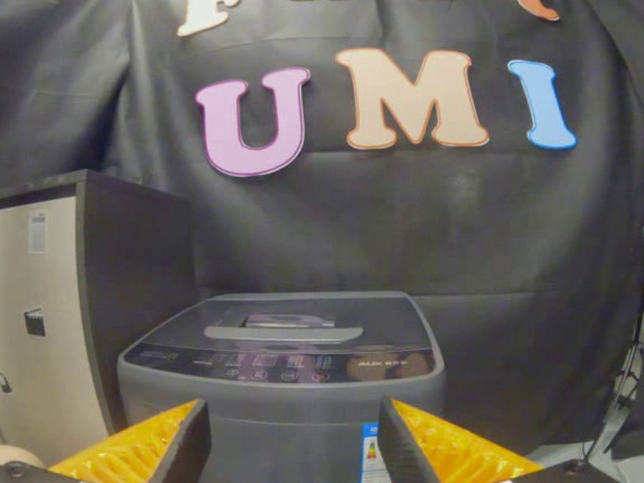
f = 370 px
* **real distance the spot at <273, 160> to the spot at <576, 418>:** 1.152m
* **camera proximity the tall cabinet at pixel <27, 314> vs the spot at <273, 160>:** the tall cabinet at pixel <27, 314>
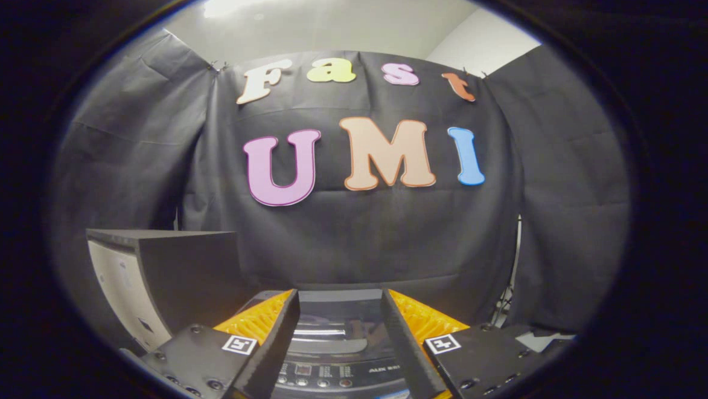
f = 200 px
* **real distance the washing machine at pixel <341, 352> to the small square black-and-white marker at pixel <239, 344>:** 0.295m
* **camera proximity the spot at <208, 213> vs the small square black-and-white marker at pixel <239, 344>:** the small square black-and-white marker at pixel <239, 344>
